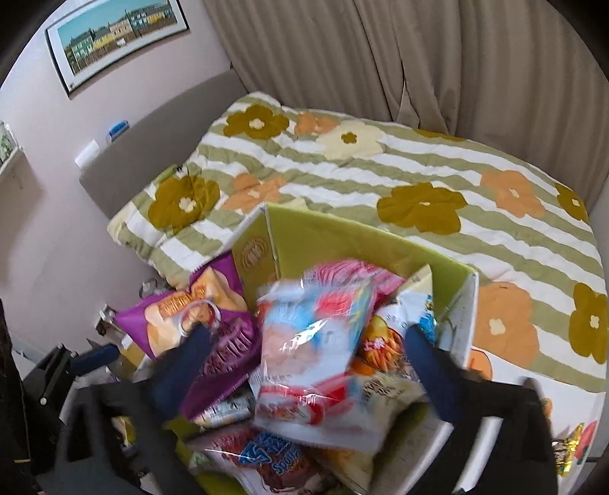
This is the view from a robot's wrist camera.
**What distance separates the surface at x=337, y=278 from the camera?
[A] 405 millimetres
[B] 203 millimetres
[C] 101 millimetres
[D] 811 millimetres**
[B]

**The shrimp-chip bag seen at x=316, y=343 or the surface at x=128, y=146: which one is nearer the camera?
[A] the shrimp-chip bag seen at x=316, y=343
[B] the surface at x=128, y=146**
[A]

**camera to the surface at x=412, y=140 distance pls
[A] 437 millimetres
[B] 787 millimetres**
[B]

**Depth to the surface at x=388, y=159, please.
[A] 768 millimetres
[B] 351 millimetres**
[A]

**Under 200 millimetres from the camera, the surface at x=303, y=348?
[A] Yes
[B] No**
[A]

